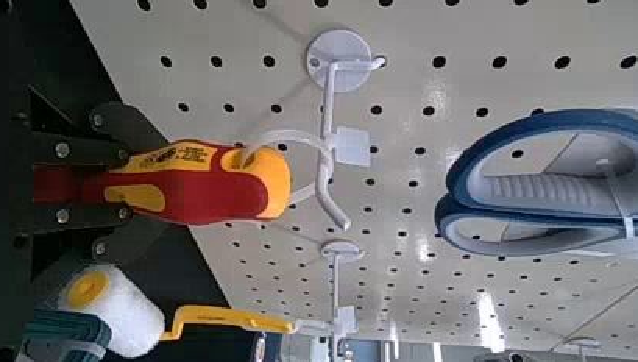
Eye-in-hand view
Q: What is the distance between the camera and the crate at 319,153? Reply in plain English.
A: I don't see a crate.
Q: Relative to the camera, is pixel 518,16 nearer than pixel 426,172?
A: yes
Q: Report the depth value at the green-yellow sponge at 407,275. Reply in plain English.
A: I can't answer that: there isn't a green-yellow sponge in the photo.
Q: Locate a white hook and estimate the distance from the camera (cm).
A: 326,145, 12.5 centimetres
